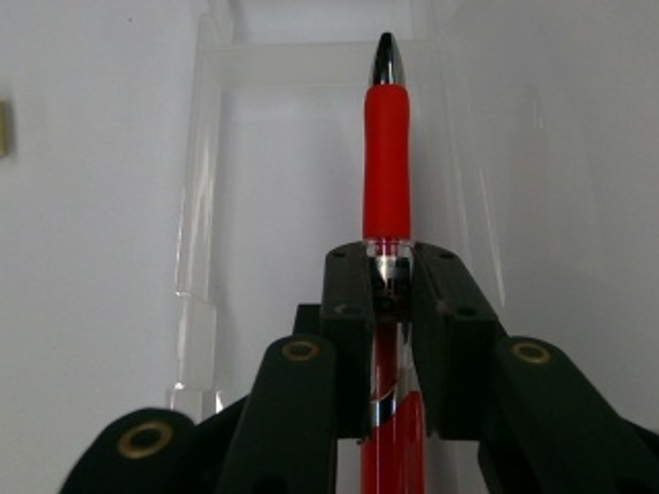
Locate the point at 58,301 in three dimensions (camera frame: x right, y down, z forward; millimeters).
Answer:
(-79, 16, 132)

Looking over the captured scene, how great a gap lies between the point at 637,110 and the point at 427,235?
86 mm

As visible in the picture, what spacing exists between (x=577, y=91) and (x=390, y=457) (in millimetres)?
134

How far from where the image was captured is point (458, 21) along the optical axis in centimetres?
15.8

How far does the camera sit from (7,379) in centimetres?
12.6

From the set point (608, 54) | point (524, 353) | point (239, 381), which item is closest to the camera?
point (524, 353)

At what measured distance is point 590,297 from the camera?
0.13 meters

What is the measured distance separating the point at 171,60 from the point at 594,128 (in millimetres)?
145

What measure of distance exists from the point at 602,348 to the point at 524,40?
0.11 m

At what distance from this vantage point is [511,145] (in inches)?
5.63

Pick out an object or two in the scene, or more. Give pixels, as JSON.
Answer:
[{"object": "red pen", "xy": [386, 163]}]

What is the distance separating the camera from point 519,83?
150mm

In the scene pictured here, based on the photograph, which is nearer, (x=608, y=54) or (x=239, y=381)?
(x=239, y=381)

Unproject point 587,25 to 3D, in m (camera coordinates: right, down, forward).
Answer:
(0.093, -0.079, 0.157)

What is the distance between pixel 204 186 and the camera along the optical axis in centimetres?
14.1

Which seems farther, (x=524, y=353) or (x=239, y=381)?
(x=239, y=381)

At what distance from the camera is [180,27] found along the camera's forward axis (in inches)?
6.32

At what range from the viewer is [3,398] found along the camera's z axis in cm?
12.4
